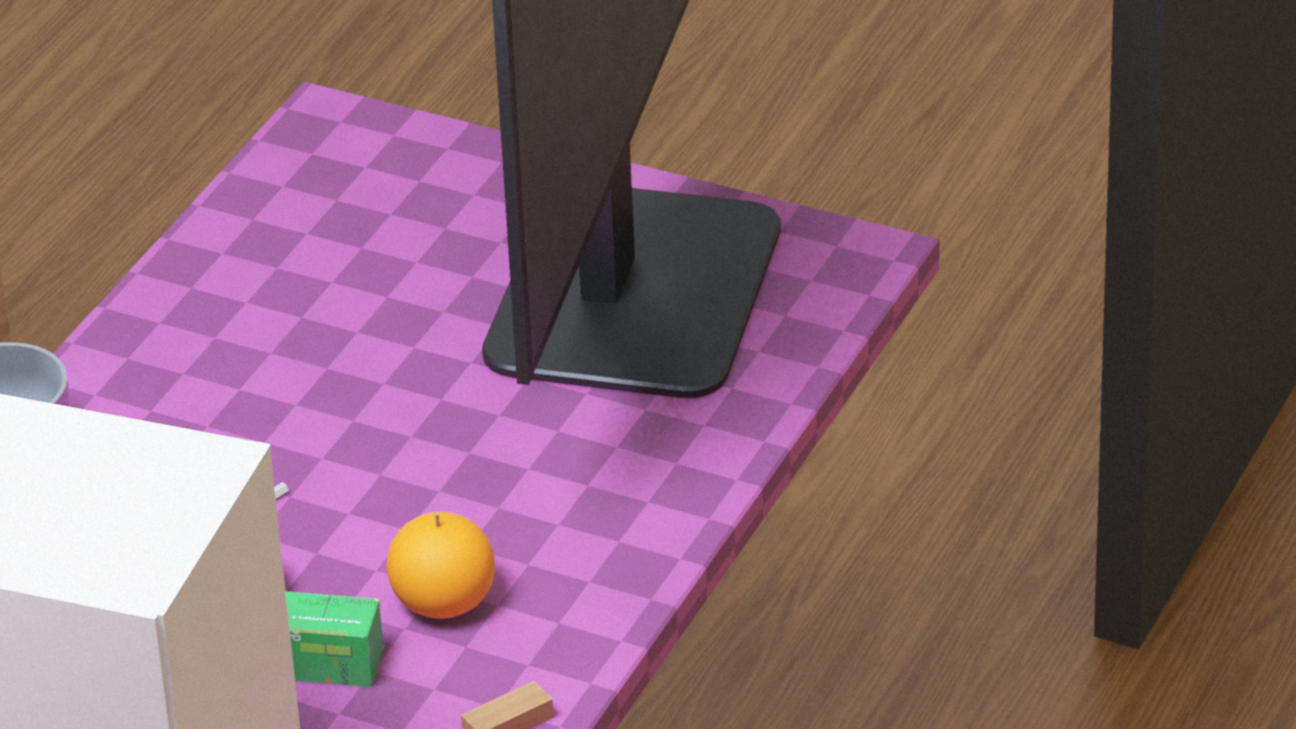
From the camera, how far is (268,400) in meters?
3.207

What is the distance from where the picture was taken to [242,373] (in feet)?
10.600

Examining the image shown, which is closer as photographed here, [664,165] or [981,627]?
[981,627]

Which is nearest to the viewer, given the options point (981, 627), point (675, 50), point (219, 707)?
point (219, 707)

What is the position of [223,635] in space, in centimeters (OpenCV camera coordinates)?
(-24.0, 15.3, 269.8)

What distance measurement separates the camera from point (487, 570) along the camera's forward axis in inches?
118.04

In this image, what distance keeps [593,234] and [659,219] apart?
11.8cm

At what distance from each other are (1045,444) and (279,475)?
5.030 ft

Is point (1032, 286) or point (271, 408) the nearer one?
point (271, 408)

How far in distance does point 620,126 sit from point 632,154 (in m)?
1.785

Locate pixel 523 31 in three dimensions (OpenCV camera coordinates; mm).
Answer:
(-75, -200, 2869)

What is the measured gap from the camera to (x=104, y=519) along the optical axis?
105.11 inches

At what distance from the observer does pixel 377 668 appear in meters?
2.983

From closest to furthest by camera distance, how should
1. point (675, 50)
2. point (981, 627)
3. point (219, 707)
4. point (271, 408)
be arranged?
point (219, 707)
point (271, 408)
point (981, 627)
point (675, 50)

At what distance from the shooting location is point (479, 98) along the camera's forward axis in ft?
16.525

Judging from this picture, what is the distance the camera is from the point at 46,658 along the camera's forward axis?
264.8cm

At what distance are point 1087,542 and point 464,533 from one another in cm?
152.5

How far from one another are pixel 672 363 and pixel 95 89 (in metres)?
1.985

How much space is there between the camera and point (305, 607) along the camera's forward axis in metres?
2.969

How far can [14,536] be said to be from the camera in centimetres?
266.1

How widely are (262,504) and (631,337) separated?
0.559 meters

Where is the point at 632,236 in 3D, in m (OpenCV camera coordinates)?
(-0.011, -0.088, 3.287)

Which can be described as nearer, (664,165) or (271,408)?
(271,408)
